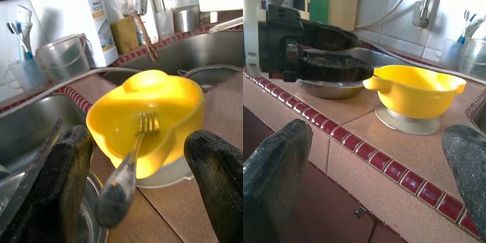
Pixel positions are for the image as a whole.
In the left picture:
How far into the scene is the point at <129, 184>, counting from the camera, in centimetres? Around 10.2 centimetres
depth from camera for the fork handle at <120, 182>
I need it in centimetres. Around 10.2 centimetres
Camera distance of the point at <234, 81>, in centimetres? Around 30.3 centimetres
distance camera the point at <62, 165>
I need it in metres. Around 0.067 metres
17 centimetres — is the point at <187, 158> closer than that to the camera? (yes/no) Yes
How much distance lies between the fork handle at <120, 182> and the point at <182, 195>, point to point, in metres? Around 0.091 metres
